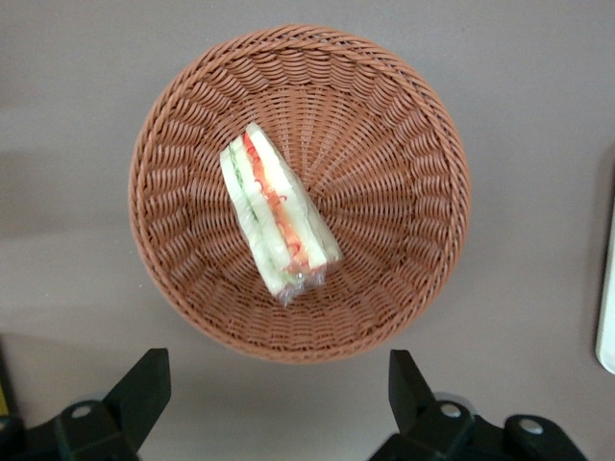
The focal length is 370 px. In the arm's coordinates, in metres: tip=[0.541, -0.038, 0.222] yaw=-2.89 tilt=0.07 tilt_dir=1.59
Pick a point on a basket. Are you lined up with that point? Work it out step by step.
Basket: pixel (368, 136)
Going straight down, the gripper lands at: (293, 279)
Offset right in the picture ≈ 0.065 m
Offset up in the picture ≈ 0.097 m
Picture right, in the arm's axes = (cos(yaw), sin(yaw)) = (cos(-2.89), sin(-2.89)) = (-0.969, -0.249)
Picture up, in the arm's axes = (-sin(yaw), cos(yaw)) = (0.249, -0.969)
Move = offset right × picture right + offset up × picture up = 0.065 × (-0.969, -0.249) + 0.097 × (0.249, -0.969) = (-0.039, -0.110) m
Goal = tip + move = (0.541, -0.038) + (-0.039, -0.110) = (0.502, -0.148) m
Distance to move = √((-0.039)² + (-0.110)²) = 0.117 m
Lined up (within 0.02 m)? 0.117 ≥ 0.02, so no
